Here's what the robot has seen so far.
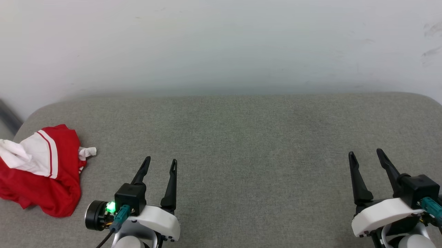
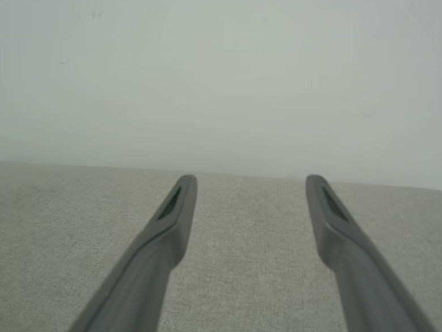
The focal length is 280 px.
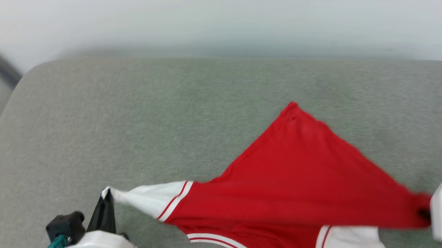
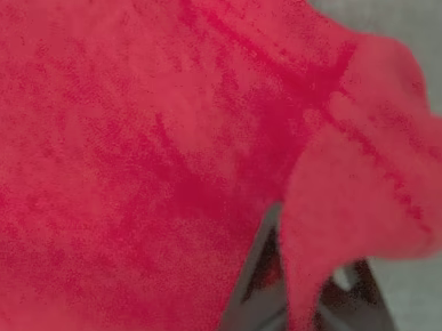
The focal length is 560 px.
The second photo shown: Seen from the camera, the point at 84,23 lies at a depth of 57.1 centimetres.
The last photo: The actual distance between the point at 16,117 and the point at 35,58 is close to 1.4 centimetres.
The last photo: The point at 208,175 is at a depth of 12.2 centimetres.
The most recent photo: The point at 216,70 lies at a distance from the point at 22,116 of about 4.4 centimetres.
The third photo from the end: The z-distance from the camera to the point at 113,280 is 6.9 centimetres.
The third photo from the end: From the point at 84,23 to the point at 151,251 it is 63.4 centimetres.
